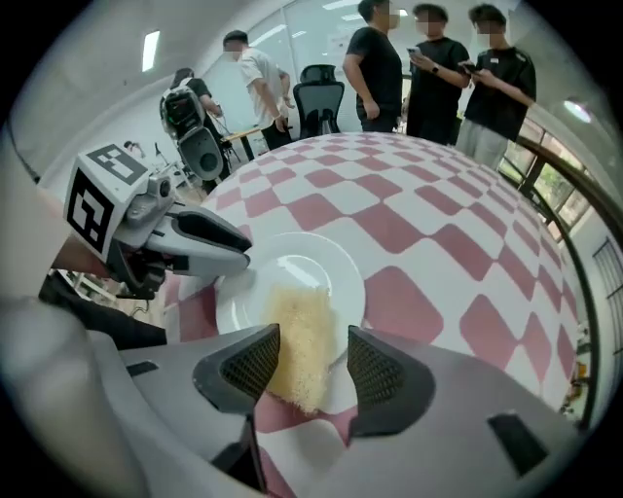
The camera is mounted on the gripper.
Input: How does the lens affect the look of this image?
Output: The wide fisheye lens bends the scene into a curve and leaves the corners dark.
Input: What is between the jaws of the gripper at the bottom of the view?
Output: A pale yellow, rough-textured item that looks like a sponge is between the jaws.
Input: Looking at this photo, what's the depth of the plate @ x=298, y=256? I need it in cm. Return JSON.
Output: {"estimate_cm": 17.2}
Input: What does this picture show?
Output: Two grippers work over a table with a red and white checked surface, with a white plate and a pale yellow sponge-like item on it, while several people stand in the room behind.
